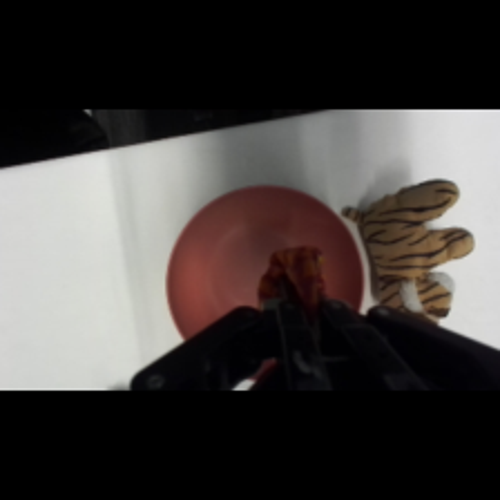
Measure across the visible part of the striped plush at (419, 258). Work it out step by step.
Physical span: about 12.2 cm
Opposite edges: (397, 192), (440, 317)
Span in the image = sqrt((440 - 397)^2 + (317 - 192)^2) = 132 px
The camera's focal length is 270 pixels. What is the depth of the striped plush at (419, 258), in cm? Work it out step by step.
Distance from the camera = focal length * physical span / span in the image = 270 * 12.2 / 132 = 25.0 cm
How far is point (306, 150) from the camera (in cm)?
29.1
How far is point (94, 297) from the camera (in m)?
0.300
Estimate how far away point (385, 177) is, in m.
0.294
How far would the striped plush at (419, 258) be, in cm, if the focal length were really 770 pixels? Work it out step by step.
Distance from the camera = focal length * physical span / span in the image = 770 * 12.2 / 132 = 71.2 cm
